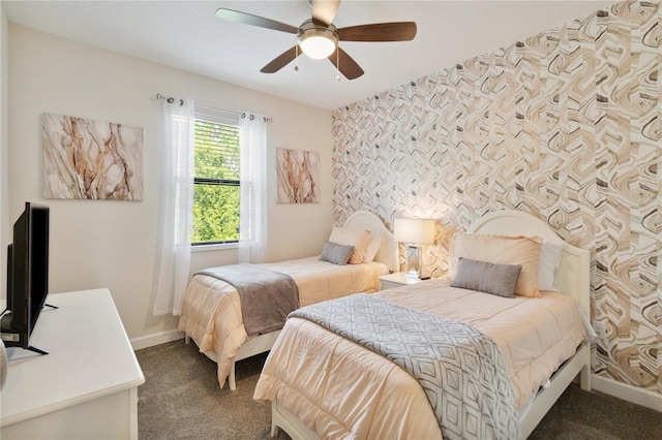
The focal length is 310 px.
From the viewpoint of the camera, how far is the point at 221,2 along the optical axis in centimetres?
211

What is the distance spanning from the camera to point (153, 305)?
2.99 metres

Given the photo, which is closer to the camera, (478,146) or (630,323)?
(630,323)

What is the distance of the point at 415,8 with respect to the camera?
2.17 metres

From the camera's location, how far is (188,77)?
125 inches

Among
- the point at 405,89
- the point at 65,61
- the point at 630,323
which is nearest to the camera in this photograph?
the point at 630,323

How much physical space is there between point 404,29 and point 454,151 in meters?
1.53

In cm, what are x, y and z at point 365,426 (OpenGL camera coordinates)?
(13, -80, -122)

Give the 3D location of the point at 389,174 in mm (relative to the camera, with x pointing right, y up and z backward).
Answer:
(688, 542, -3697)

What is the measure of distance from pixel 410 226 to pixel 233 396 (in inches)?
81.4

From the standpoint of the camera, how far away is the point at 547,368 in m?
1.72

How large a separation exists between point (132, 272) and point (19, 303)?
6.37 ft

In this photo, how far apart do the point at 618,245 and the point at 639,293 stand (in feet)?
1.12

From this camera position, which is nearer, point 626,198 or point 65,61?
point 626,198

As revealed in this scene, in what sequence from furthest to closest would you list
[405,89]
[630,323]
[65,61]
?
[405,89]
[65,61]
[630,323]

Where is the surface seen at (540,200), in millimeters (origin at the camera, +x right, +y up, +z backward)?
(1708, 156, -2561)

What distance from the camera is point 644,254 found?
2.10 m

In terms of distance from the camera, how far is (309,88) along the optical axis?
3.57 m

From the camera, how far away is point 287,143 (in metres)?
3.95

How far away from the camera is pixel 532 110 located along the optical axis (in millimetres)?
2586

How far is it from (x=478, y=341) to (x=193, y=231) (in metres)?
2.83

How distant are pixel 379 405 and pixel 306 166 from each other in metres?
3.26
